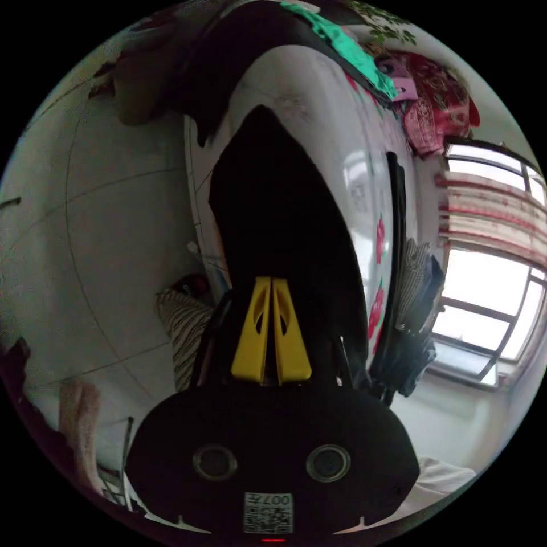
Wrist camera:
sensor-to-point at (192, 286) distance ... 713 millimetres
